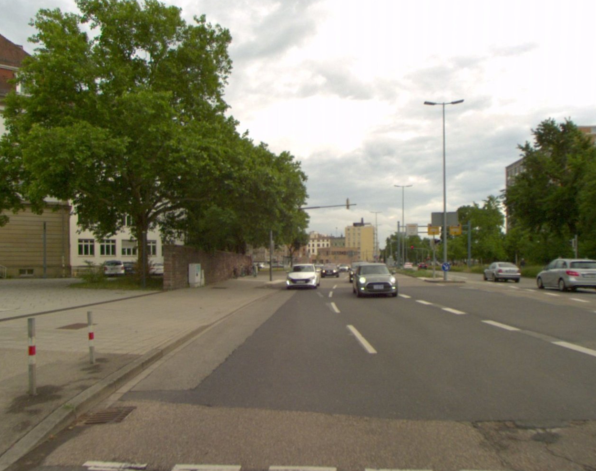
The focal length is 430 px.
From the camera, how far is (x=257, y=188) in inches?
911

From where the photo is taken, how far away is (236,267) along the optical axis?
39840mm

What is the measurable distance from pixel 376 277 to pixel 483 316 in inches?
277

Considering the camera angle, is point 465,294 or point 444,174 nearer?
point 465,294

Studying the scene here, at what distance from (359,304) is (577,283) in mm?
9913

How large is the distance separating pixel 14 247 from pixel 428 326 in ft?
111

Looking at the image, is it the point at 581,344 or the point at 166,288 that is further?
the point at 166,288

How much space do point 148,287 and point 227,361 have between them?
16.8 m

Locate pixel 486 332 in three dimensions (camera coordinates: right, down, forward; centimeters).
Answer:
(428, 221, 970)

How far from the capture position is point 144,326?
1071cm

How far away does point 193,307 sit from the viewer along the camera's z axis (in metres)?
15.6

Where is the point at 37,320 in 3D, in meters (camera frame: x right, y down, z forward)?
(-6.75, 2.24, 11.12)

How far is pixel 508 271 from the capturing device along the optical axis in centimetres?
2934

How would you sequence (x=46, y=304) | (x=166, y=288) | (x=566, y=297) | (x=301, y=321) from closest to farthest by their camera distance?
(x=301, y=321), (x=46, y=304), (x=566, y=297), (x=166, y=288)

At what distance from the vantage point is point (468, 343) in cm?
839

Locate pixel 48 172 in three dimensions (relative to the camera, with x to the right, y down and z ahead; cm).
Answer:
(-1037, -255, 1832)

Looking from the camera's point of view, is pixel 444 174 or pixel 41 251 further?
pixel 41 251

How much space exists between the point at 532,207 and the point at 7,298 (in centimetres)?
6092

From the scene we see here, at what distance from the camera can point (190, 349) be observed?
8.48 metres

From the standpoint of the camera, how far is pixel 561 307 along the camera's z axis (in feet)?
45.3

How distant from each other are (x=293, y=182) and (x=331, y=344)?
53.8ft

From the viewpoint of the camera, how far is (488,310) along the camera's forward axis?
13.2 m

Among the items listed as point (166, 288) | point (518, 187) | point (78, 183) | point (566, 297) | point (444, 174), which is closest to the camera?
point (566, 297)
